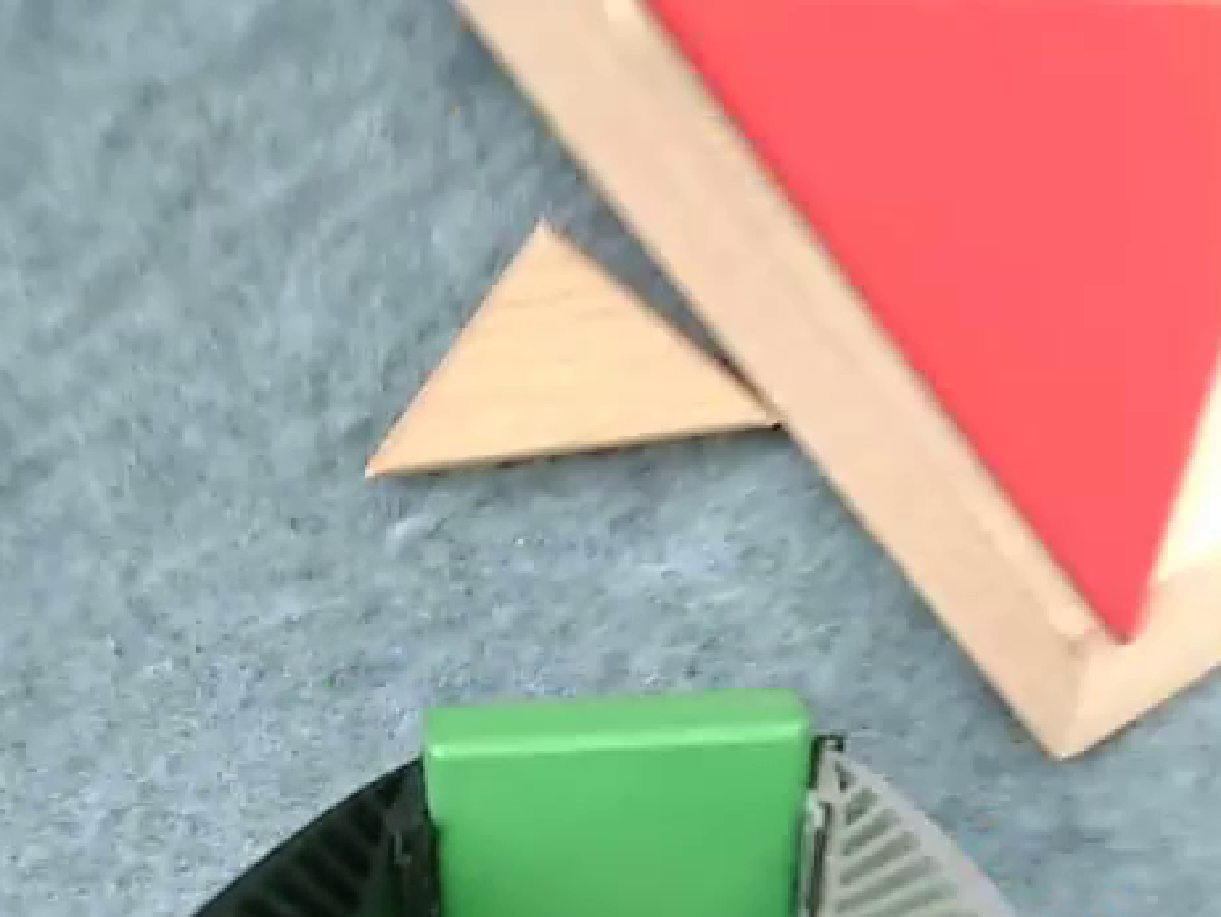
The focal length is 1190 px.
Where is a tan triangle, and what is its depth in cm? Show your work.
Location: (566, 366)
Opposite edges: (541, 225), (571, 451)
Apparent span = √((571 − 541)² + (451 − 225)²) = 228 px
True span ≈ 2.5 cm
Distance from the camera = focal length × true span ÷ apparent span = 1190 × 2.5 ÷ 228 = 13.0 cm
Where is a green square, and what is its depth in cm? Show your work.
Location: (619, 833)
Opposite edges: (439, 873), (795, 854)
Apparent span = √((795 − 439)² + (873 − 854)²) = 357 px
True span ≈ 3.6 cm
Distance from the camera = focal length × true span ÷ apparent span = 1190 × 3.6 ÷ 357 = 12.0 cm
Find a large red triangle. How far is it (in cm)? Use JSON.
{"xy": [1037, 175], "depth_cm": 12.4}
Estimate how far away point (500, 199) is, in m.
0.134
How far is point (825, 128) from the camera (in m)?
0.122
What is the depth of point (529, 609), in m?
0.157
